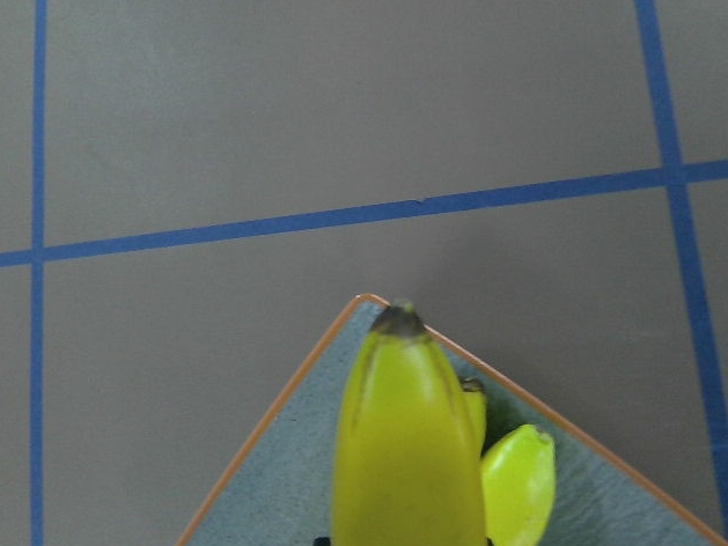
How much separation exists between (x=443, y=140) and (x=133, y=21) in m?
0.242

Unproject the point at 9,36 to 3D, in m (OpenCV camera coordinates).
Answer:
(-0.270, -0.181, 0.409)

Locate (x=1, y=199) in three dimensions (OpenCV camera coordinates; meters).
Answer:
(-0.265, -0.054, 0.392)

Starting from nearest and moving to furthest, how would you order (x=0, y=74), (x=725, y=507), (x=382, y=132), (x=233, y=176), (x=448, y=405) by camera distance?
(x=448, y=405)
(x=725, y=507)
(x=382, y=132)
(x=233, y=176)
(x=0, y=74)

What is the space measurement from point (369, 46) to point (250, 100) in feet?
0.275

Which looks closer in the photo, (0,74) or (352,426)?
(352,426)

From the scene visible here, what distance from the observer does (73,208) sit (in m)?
0.376

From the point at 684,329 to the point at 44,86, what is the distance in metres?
0.448

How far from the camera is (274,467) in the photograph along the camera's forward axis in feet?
0.857

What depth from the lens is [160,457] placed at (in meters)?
0.338

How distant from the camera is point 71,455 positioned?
35.4cm

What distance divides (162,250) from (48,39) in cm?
19.4

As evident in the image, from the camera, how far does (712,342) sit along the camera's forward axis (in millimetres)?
270

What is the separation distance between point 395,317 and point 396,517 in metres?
0.067

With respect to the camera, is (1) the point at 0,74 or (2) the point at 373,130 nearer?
(2) the point at 373,130

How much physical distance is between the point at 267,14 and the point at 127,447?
296 mm

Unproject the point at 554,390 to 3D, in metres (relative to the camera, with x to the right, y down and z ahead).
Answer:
(0.102, 0.063, 0.285)

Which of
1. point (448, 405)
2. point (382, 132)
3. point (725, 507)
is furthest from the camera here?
point (382, 132)

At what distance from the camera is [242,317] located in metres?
0.335

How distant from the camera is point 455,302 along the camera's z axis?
11.95 inches

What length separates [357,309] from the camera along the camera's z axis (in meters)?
0.249

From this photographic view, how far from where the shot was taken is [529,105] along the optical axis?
30.6 centimetres

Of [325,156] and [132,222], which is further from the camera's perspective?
[132,222]
